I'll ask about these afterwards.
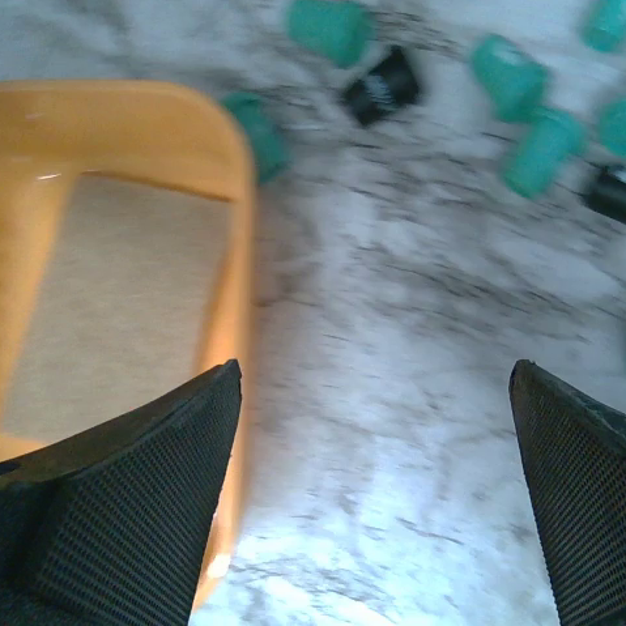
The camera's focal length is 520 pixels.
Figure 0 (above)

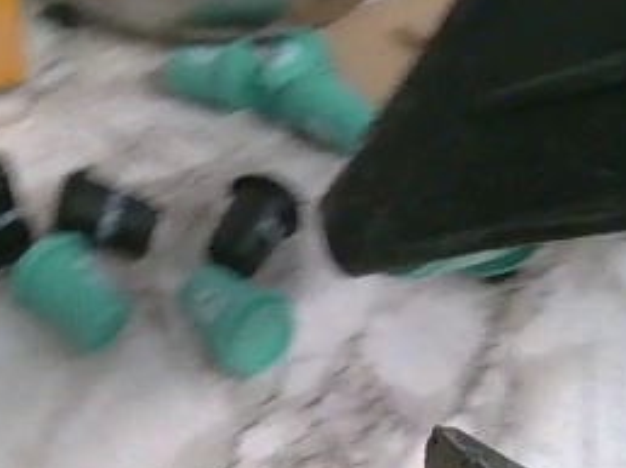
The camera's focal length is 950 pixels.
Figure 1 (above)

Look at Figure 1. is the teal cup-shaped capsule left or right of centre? Left
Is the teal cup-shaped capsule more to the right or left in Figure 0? Right
